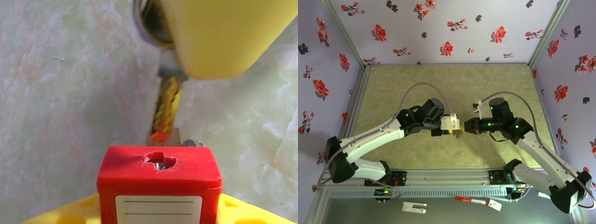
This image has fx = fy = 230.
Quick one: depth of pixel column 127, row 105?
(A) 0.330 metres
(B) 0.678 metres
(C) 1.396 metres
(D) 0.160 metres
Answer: (A) 0.330 metres
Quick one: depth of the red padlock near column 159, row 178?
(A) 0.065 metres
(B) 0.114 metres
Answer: (A) 0.065 metres
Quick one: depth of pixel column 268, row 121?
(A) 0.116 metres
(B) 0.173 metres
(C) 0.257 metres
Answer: (C) 0.257 metres
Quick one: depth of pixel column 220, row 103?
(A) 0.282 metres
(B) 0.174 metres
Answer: (A) 0.282 metres
